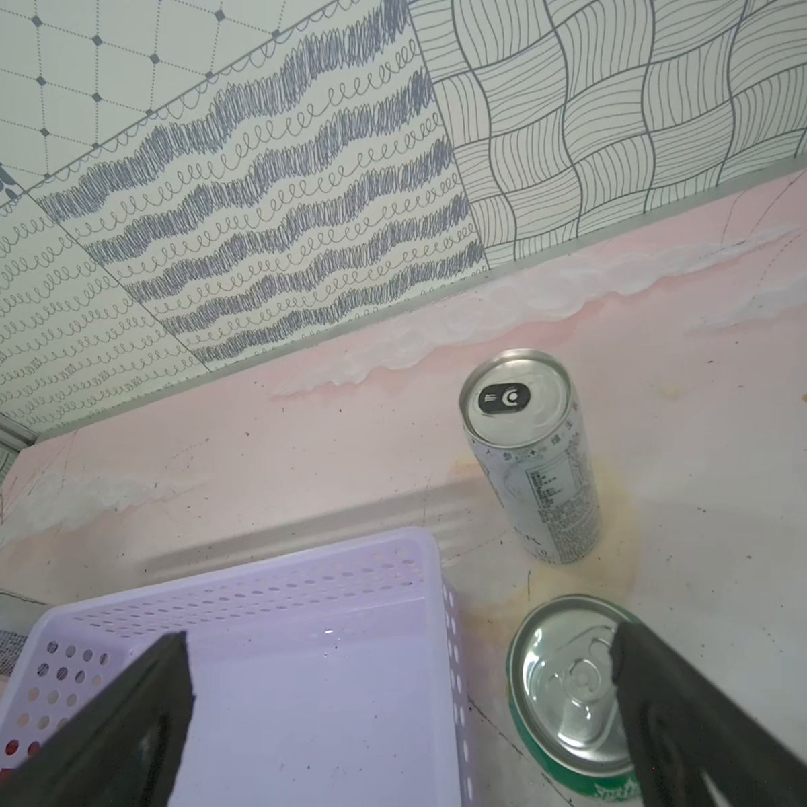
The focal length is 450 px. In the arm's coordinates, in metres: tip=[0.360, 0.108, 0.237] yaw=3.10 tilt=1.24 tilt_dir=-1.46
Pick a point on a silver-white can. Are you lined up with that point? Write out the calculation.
Silver-white can: at (518, 401)
Where the gripper would land, going straight down: (519, 740)
Offset right in the image ≈ 0.029 m
Offset up in the image ≈ 0.117 m
Image right, in the arm's axes = (cos(yaw), sin(yaw)) = (cos(3.10), sin(3.10)) = (-0.999, 0.042)
Image up, in the arm's axes = (-sin(yaw), cos(yaw)) = (-0.042, -0.999)
Move = offset right × image right + offset up × image up = 0.029 × (-0.999, 0.042) + 0.117 × (-0.042, -0.999) = (-0.034, -0.116) m
Goal = tip + move = (0.360, 0.108) + (-0.034, -0.116) = (0.326, -0.008) m
Distance to move = √((-0.034)² + (-0.116)²) = 0.121 m
Lined up (within 0.02 m)? 0.121 ≥ 0.02, so no
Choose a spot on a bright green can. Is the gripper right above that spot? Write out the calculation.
Bright green can: at (563, 704)
Where the gripper would land, going straight down: (519, 740)
Offset right in the image ≈ 0.019 m
Offset up in the image ≈ 0.009 m
Image right, in the arm's axes = (cos(yaw), sin(yaw)) = (cos(3.10), sin(3.10)) = (-0.999, 0.042)
Image up, in the arm's axes = (-sin(yaw), cos(yaw)) = (-0.042, -0.999)
Move = offset right × image right + offset up × image up = 0.019 × (-0.999, 0.042) + 0.009 × (-0.042, -0.999) = (-0.019, -0.008) m
Goal = tip + move = (0.360, 0.108) + (-0.019, -0.008) = (0.341, 0.100) m
Distance to move = √((-0.019)² + (-0.008)²) = 0.021 m
Lined up (within 0.02 m)? 0.021 ≥ 0.02, so no
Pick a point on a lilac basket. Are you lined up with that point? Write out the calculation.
Lilac basket: at (325, 660)
Where the gripper would land, going straight down: (519, 740)
Offset right in the image ≈ -0.154 m
Offset up in the image ≈ 0.064 m
Image right, in the arm's axes = (cos(yaw), sin(yaw)) = (cos(3.10), sin(3.10)) = (-0.999, 0.042)
Image up, in the arm's axes = (-sin(yaw), cos(yaw)) = (-0.042, -0.999)
Move = offset right × image right + offset up × image up = -0.154 × (-0.999, 0.042) + 0.064 × (-0.042, -0.999) = (0.151, -0.070) m
Goal = tip + move = (0.360, 0.108) + (0.151, -0.070) = (0.511, 0.038) m
Distance to move = √(0.151² + (-0.070)²) = 0.166 m
Lined up (within 0.02 m)? 0.166 ≥ 0.02, so no
